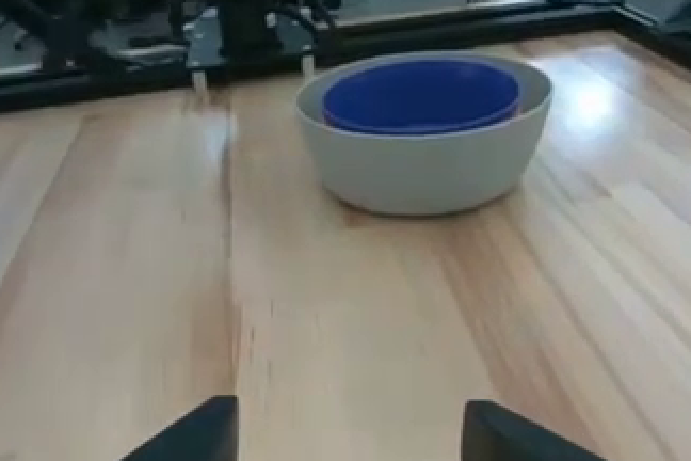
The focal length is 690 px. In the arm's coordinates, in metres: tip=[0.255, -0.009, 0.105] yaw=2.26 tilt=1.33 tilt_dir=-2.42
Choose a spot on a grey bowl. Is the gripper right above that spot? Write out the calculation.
Grey bowl: at (427, 141)
Going straight down, the gripper lands: below the picture
Gap right in the picture ≈ 0.050 m
Gap up in the picture ≈ 0.295 m
Picture right, in the arm's axes = (cos(yaw), sin(yaw)) = (cos(2.26), sin(2.26)) = (-0.636, 0.772)
Picture up, in the arm's axes = (-sin(yaw), cos(yaw)) = (-0.772, -0.636)
Move = gap right × picture right + gap up × picture up = 0.050 × (-0.636, 0.772) + 0.295 × (-0.772, -0.636) = (-0.260, -0.149) m
Goal = tip + move = (0.255, -0.009) + (-0.260, -0.149) = (-0.005, -0.158) m
Length of the move = √((-0.260)² + (-0.149)²) = 0.300 m
Lined up (within 0.02 m)? 0.300 ≥ 0.02, so no
